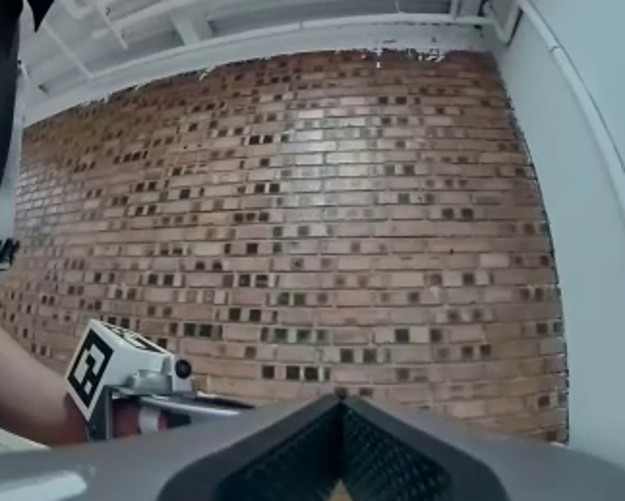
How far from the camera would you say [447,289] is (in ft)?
2.870

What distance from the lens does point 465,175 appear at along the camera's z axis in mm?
984

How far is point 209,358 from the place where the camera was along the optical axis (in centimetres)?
95.3

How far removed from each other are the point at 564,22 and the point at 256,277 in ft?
4.474

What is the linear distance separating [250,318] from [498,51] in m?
1.642

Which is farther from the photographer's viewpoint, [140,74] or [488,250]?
[140,74]

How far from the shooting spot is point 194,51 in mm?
1391

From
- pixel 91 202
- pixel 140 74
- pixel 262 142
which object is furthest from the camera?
pixel 140 74

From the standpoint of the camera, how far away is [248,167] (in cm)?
116.2

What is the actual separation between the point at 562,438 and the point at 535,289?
51.5 centimetres

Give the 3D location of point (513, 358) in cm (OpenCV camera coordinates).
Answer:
(62.9, 34.7, 76.6)

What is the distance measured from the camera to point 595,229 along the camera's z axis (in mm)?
620

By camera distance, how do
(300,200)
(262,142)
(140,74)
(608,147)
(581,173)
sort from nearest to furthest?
1. (608,147)
2. (581,173)
3. (300,200)
4. (262,142)
5. (140,74)

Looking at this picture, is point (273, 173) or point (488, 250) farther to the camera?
point (273, 173)

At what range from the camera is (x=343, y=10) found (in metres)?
1.473

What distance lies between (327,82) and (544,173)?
3.291 feet

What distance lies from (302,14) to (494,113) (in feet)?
4.245

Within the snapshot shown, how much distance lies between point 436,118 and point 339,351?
981 mm

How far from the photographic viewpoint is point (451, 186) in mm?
979

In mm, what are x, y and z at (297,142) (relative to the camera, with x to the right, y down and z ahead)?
(-68, -442, 1158)

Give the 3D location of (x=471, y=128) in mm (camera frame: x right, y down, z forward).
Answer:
(641, -505, 1042)

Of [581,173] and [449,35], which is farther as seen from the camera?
[449,35]

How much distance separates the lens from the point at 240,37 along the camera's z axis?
1.297 metres
